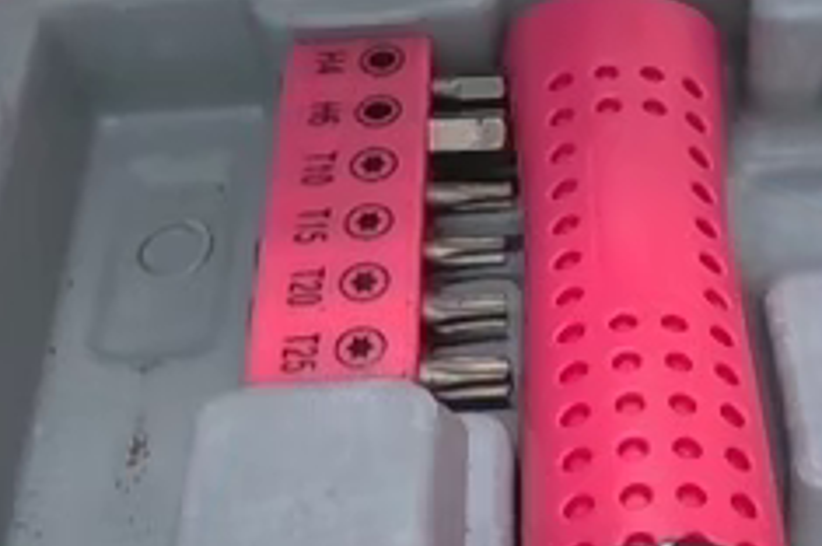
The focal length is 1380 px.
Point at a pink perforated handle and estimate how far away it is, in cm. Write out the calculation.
Position in the image: (645, 285)
Endpoints: (526, 302), (734, 273)
Span in pixels = √((734 - 526)² + (302 - 273)²) = 210 px
Actual span ≈ 1.9 cm
Distance from the camera = focal length × actual span / span in pixels = 1380 × 1.9 / 210 = 12.5 cm
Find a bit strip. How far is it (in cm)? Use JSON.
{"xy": [323, 320], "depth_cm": 12.9}
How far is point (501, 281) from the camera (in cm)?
13.8
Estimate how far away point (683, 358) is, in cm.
12.1
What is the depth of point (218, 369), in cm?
14.2
